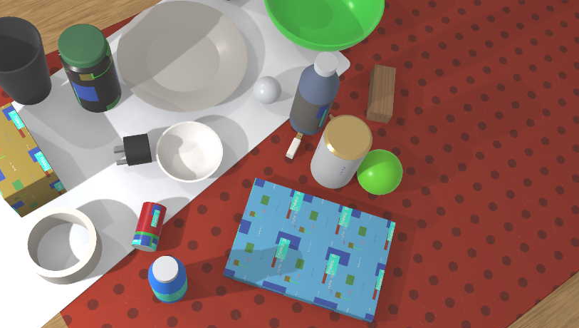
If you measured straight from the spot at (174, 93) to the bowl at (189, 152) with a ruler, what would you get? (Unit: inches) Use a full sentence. From the spot at (174, 93) to the bowl at (189, 152) it is 3.9 in.
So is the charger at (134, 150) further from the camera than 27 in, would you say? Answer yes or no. Yes.
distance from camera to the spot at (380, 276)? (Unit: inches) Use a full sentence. The distance from the camera to the spot at (380, 276) comes out to 33.6 in.
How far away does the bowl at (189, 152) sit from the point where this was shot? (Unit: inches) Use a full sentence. The estimated depth of the bowl at (189, 152) from the camera is 35.4 in.
